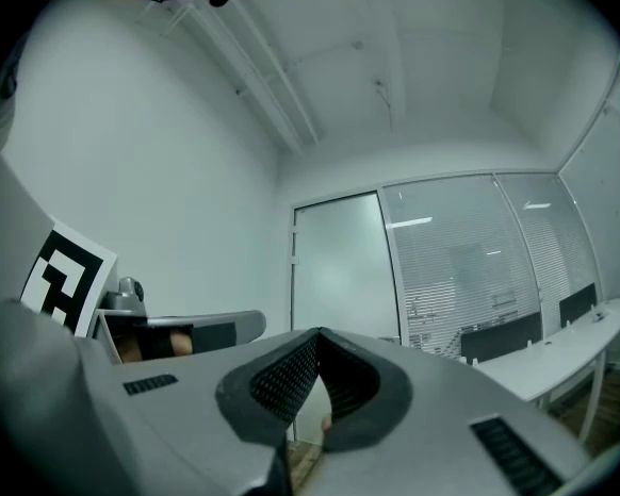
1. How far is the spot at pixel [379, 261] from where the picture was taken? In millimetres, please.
1229
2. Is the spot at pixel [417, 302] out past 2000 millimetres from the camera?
no
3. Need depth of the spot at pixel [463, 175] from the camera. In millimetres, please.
1093
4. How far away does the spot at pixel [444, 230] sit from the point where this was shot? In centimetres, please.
107
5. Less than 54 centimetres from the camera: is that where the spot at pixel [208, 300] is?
no
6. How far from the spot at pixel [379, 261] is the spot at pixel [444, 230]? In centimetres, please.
61
